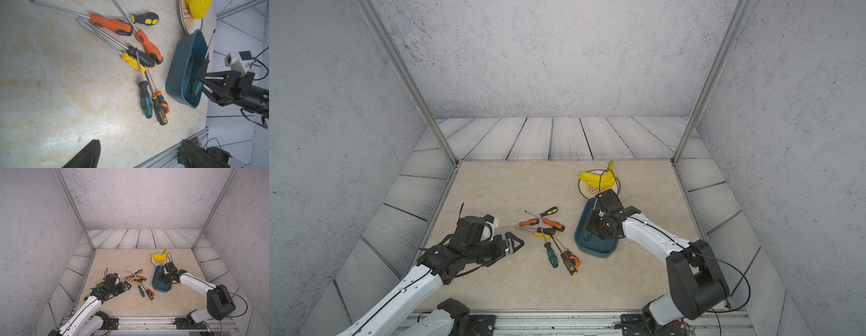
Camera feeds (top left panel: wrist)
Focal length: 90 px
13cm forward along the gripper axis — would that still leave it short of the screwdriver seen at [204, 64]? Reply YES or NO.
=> YES.
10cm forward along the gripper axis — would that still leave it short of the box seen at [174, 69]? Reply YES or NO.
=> YES.
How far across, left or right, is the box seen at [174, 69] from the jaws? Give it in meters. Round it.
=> Right: 0.12m.
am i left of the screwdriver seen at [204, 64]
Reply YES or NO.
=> YES.
